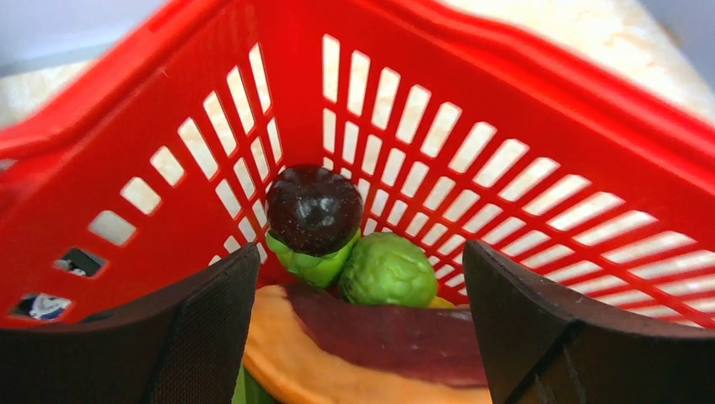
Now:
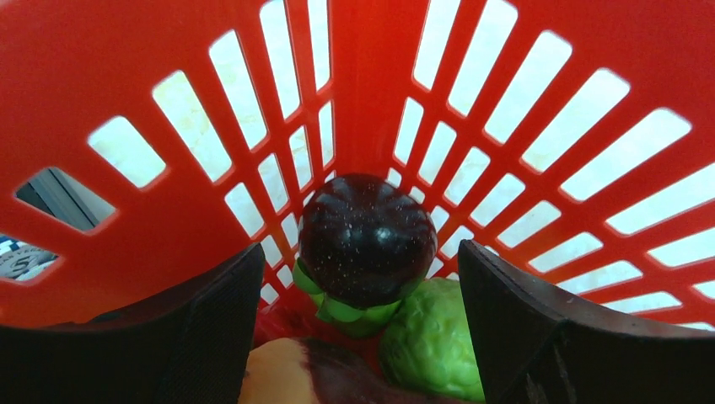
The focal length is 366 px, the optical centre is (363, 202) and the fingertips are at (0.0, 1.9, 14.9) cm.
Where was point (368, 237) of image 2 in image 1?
[313, 203]
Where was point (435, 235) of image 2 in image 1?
[363, 199]
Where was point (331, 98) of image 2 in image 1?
[274, 116]
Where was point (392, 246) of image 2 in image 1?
[330, 207]
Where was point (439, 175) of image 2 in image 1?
[355, 156]
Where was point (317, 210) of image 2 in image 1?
[276, 193]
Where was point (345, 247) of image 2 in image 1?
[299, 212]
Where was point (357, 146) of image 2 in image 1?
[297, 144]
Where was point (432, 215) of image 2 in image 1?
[358, 186]
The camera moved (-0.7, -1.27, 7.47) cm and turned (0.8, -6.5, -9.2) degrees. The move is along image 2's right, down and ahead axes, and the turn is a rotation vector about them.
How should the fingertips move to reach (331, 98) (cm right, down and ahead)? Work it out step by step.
Match in image 1: (274, 116)
Lens distortion: small
Corrected for the turn = (274, 116) rotated by (-0.8, 6.5, 9.2) degrees = (331, 113)
Shift in y = 113 − 98 = 15 px
Pixels from centre = 113 − 202 = -89 px
Depth = (focal length × move down − pixels from centre × move ahead) / shift = (366 × (-1.27) − (-89) × 7.47) / 15 = (-464.82 − (-664.83)) / 15 = 200.01 / 15 = 13.3 cm
Right of the camera = (x − centre x) × depth / focal length = (331 − 363) × 13.3 / 366 = -1.2 cm
Down from the camera = (y − centre y) × depth / focal length = (98 − 202) × 13.3 / 366 = -3.8 cm
From the fingertips = (right, down, depth) − fingertips = (-1.2, -3.8, 13.3) − (0.0, 1.9, 14.9) = (-1.2, -5.7, -1.6) cm
Would the fingertips close on that exact spot? no
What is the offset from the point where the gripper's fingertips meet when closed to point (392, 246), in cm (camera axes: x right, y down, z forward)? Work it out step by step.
Match in image 1: (330, 207)
Lens distortion: small
Corrected for the turn = (330, 207) rotated by (-0.8, 6.5, 9.2) degrees = (371, 210)
Shift in y = 210 − 246 = -36 px
Pixels from centre = 210 − 202 = 8 px
Depth = (focal length × move down − pixels from centre × move ahead) / shift = (366 × (-1.27) − 8 × 7.47) / (-36) = (-464.82 − 59.76) / (-36) = -524.58 / (-36) = 14.6 cm
Right of the camera = (x − centre x) × depth / focal length = (392 − 363) × 14.6 / 366 = 1.2 cm
Down from the camera = (y − centre y) × depth / focal length = (246 − 202) × 14.6 / 366 = 1.8 cm
From the fingertips = (right, down, depth) − fingertips = (1.2, 1.8, 14.6) − (0.0, 1.9, 14.9) = (1.2, -0.1, -0.3) cm
Would the fingertips close on that exact spot? yes
